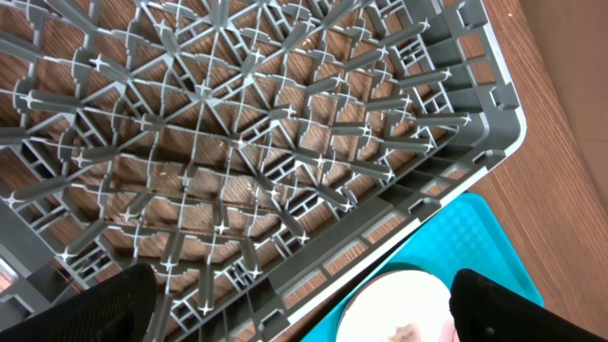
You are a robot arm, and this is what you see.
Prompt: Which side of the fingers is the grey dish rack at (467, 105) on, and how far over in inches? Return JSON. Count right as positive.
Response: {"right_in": 7.9}

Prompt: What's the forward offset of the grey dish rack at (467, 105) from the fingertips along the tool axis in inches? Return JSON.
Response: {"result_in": 12.0}

